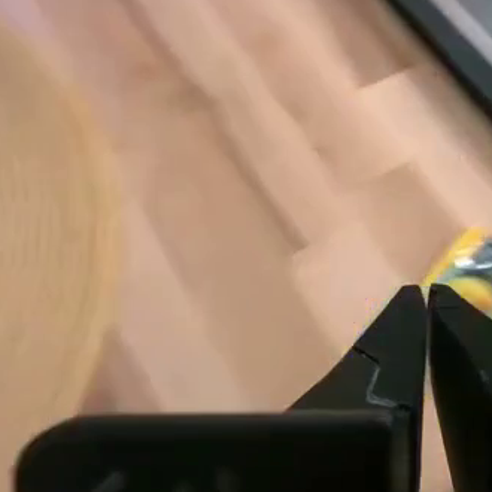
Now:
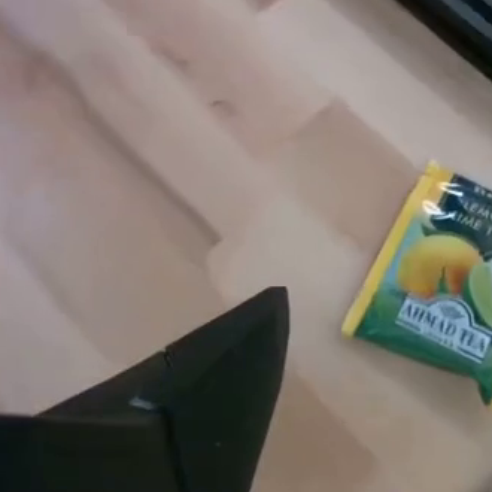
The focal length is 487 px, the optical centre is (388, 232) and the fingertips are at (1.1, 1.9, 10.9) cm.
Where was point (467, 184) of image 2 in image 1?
out of view
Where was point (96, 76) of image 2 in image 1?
[234, 109]
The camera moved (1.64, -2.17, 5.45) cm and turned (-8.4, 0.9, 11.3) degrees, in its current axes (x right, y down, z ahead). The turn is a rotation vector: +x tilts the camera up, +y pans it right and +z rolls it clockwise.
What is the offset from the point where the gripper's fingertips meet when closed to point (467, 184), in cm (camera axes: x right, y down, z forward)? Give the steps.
Same point in image 1: out of view, so can't triangulate
Depth ≈ 19.2 cm
Right of the camera = (x - centre x) * depth / focal length = (467 - 388) * 19.2 / 487 = 3.1 cm
Down from the camera = (y - centre y) * depth / focal length = (184 - 232) * 19.2 / 487 = -1.9 cm
From the fingertips = (right, down, depth) - fingertips = (3.1, -1.9, 19.2) - (1.1, 1.9, 10.9) = (2.0, -3.8, 8.3) cm
Is that point where the fingertips would close? no
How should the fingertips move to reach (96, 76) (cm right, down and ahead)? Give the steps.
Same point in image 1: (234, 109)
Lens distortion: small
With the camera's turn undone = (234, 109) rotated by (8.4, -0.9, -11.3) degrees = (189, 65)
Disparity in x = 189 - 96 = 93 px
Pixels from centre = 189 - 388 = -199 px
Depth = (focal length * move right - pixels from centre * move ahead) / disparity = (487 * 1.64 - (-199) * 5.45) / 93 = (798.68 - (-1084.55)) / 93 = 1883.23 / 93 = 20.2 cm
Right of the camera ≈ -12.3 cm
Down from the camera ≈ -6.5 cm
From the fingertips = (right, down, depth) - fingertips = (-12.3, -6.5, 20.2) - (1.1, 1.9, 10.9) = (-13.4, -8.4, 9.3) cm
Is that point where the fingertips would close? no
